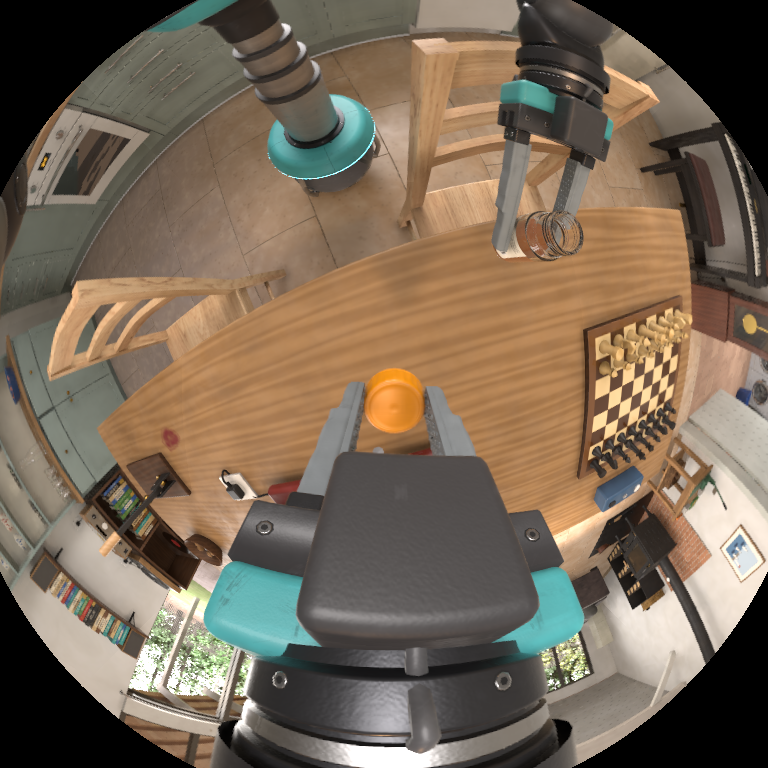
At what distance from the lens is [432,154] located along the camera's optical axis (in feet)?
0.988

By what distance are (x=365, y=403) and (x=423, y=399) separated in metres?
0.035

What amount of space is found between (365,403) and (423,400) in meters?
0.035

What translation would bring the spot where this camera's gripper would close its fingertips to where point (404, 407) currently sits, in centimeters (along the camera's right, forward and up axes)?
(0.6, -1.3, -0.7)

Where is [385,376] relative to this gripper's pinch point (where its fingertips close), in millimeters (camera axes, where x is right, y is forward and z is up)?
(-6, -14, 12)

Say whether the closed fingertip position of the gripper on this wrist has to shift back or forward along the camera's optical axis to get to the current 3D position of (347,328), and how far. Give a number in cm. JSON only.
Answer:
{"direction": "forward", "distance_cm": 22.2}

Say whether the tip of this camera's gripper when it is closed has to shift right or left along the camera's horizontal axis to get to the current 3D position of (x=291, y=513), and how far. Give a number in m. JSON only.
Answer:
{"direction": "left", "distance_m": 0.030}

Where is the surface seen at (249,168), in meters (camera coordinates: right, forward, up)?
(-0.655, 0.819, 1.049)

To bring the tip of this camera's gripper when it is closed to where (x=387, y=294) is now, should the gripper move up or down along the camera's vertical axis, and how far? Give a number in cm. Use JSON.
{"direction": "up", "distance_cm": 14.1}

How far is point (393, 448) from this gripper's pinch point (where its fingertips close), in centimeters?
33.0

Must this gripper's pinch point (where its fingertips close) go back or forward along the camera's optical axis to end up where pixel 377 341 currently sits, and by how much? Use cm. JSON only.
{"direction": "forward", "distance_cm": 22.9}

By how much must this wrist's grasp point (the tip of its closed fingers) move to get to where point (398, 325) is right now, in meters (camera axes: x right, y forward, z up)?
(0.015, 0.218, 0.097)

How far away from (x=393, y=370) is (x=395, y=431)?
0.127 ft

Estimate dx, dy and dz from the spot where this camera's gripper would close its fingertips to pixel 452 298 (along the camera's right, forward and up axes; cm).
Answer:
(9.7, 19.8, 13.7)

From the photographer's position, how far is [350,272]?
356 mm

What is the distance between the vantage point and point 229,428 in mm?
475

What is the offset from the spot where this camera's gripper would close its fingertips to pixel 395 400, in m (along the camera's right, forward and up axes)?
(0.000, -0.014, -0.002)

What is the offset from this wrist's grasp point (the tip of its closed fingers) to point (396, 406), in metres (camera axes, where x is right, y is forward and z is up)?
(0.001, -0.013, -0.006)

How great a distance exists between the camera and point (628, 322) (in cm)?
34.1

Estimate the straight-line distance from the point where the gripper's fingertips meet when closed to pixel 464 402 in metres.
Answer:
0.300
